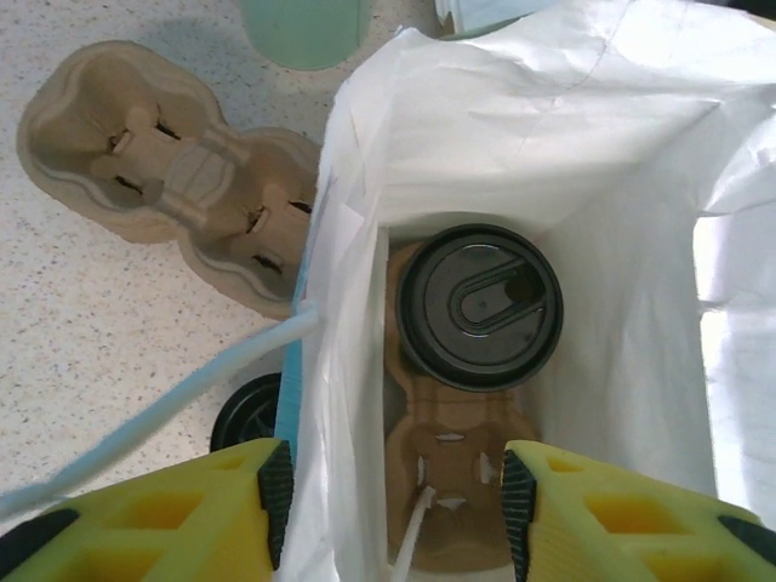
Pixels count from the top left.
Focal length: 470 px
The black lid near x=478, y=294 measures 8 centimeters across.
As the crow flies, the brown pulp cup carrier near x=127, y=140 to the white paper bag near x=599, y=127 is 30 centimeters.
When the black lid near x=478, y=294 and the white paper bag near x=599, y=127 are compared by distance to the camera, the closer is the white paper bag.
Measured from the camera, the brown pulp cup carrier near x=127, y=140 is 32 centimeters away.
